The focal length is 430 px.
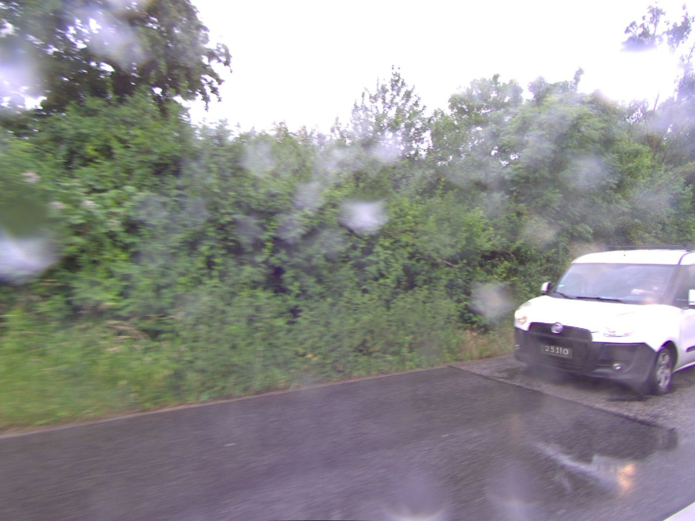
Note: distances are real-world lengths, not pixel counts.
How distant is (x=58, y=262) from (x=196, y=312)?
5.60 feet

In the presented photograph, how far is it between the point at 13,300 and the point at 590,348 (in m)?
6.80

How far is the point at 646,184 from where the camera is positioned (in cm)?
1523

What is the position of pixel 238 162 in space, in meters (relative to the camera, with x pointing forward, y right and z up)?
(6.43, -1.67, 1.43)

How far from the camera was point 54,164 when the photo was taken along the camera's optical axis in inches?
247

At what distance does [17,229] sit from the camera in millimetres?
4758

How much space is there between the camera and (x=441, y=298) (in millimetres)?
6516

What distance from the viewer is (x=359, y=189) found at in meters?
7.86

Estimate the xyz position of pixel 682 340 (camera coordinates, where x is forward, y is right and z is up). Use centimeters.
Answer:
(609, 455, -105)

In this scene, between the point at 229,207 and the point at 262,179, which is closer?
the point at 229,207

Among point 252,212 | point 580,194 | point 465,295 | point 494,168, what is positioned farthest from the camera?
point 580,194

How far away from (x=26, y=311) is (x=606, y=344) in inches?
267

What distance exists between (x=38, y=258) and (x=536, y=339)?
647 cm

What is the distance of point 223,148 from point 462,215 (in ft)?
15.1

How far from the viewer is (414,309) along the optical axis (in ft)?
21.8

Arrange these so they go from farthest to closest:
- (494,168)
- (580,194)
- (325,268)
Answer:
(580,194) > (494,168) > (325,268)

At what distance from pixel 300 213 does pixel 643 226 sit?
14385mm

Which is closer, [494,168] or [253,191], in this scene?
[253,191]

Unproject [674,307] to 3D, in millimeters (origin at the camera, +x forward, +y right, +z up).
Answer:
(5728, 4184, -581)

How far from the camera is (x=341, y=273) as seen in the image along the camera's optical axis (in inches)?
255

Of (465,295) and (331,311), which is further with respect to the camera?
(465,295)

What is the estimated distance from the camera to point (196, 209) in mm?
5719

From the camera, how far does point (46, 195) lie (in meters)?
5.07
